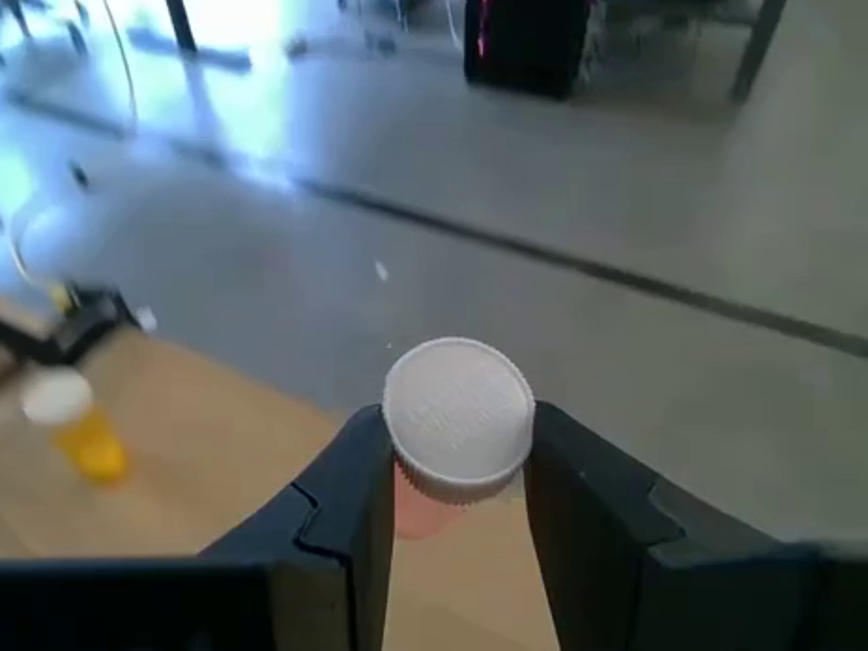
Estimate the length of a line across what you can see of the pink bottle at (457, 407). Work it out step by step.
Physical size ≈ 2.7 cm
Edges: (449, 337), (469, 502)
Apparent size = √((469 − 449)² + (502 − 337)²) = 166 px
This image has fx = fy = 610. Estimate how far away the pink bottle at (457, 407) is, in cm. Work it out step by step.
Distance from the camera = focal length × physical size / apparent size = 610 × 2.7 / 166 = 9.9 cm
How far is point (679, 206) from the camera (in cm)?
209.3
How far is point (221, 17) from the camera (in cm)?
332.8
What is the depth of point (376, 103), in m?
2.65
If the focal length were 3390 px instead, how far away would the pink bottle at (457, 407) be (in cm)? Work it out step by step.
Distance from the camera = focal length × physical size / apparent size = 3390 × 2.7 / 166 = 55.1 cm
